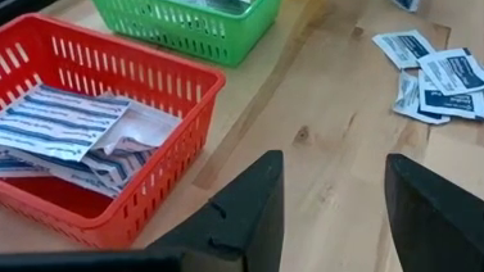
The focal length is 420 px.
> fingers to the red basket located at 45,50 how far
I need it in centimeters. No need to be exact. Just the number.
26
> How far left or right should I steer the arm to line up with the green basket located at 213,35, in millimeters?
77 to the left
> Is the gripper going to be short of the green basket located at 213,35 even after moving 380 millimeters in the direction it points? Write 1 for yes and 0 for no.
0
